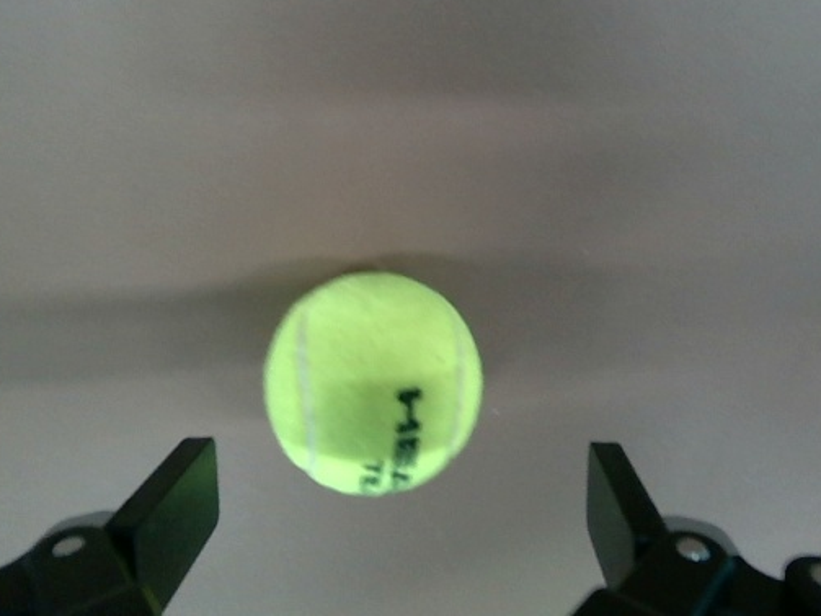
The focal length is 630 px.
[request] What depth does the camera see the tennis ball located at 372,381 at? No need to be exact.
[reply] 7 inches.
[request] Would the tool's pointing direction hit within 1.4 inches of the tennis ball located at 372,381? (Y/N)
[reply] Y.
